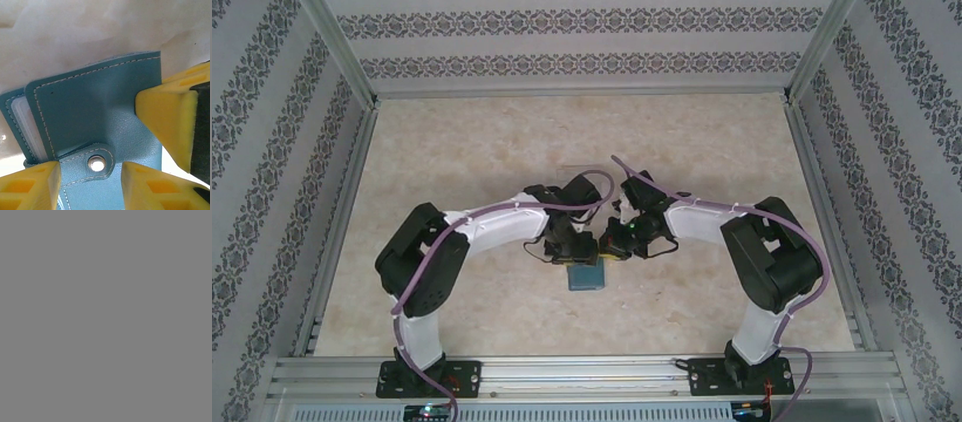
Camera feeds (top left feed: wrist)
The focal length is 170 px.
What's the distance from my viewpoint to the pale marbled table near x=84, y=26? Measure in millimetres. A rough figure will do. ~84 mm
What's the distance from my viewpoint to the card near x=27, y=124? Measure in millimetres. A rough figure will do. ~82 mm
What's the distance from my viewpoint to pixel x=202, y=106? Measure in millimetres. A rough figure will do. ~58 mm
What's the distance from my viewpoint to pixel x=161, y=99? Measure in millimetres. A rough figure will do. ~71 mm
What's the distance from my viewpoint to pixel x=90, y=109? Measure in millimetres. A rough figure will do. ~82 mm
What's the distance from my viewpoint to pixel x=6, y=15? Measure in millimetres. A rough figure will do. ~70 mm
Tell me how far into the scene pixel x=100, y=73 sits, measured from the camera. Measure in millimetres. A rough figure will do. ~78 mm
How far is pixel x=69, y=178 from where the picture was taken? Measure in millimetres. A rough figure will do. ~92 mm
